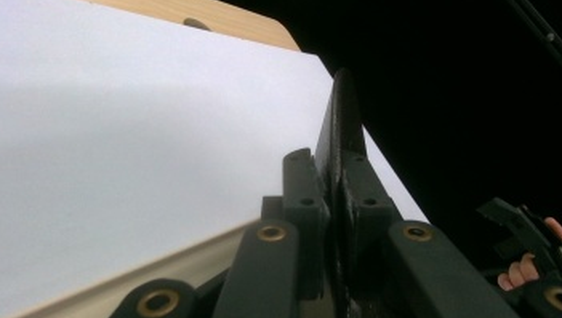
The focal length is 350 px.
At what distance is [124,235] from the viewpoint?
21.6cm

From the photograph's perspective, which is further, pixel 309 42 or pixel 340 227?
pixel 309 42

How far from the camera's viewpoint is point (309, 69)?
571mm

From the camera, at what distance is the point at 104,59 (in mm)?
283

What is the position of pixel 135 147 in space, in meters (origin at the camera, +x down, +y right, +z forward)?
(-0.008, -0.107, 0.257)

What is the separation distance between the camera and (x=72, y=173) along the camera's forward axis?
0.708 ft

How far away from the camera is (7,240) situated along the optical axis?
0.575ft

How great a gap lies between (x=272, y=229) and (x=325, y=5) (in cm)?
145.7

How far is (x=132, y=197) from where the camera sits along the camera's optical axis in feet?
0.769

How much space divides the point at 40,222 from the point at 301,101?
14.03 inches

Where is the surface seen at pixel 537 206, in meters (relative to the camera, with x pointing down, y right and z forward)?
(0.152, 0.811, 1.074)

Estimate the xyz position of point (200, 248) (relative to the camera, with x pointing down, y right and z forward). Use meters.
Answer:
(0.062, -0.055, 0.242)

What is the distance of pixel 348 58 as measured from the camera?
1.361m

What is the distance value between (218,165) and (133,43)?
0.136 metres

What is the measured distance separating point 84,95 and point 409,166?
1206mm

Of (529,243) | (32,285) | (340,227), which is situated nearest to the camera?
(340,227)

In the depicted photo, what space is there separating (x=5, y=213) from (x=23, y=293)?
4.3 cm

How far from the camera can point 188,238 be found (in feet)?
0.804

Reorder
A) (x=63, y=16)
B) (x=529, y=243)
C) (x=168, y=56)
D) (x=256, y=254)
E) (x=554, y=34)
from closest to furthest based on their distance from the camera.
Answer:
(x=256, y=254)
(x=63, y=16)
(x=168, y=56)
(x=529, y=243)
(x=554, y=34)

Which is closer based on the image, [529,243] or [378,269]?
[378,269]

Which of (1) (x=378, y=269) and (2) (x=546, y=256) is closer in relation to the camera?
(1) (x=378, y=269)

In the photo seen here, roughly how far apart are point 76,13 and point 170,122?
0.117 meters

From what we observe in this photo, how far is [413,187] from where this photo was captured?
1284 mm
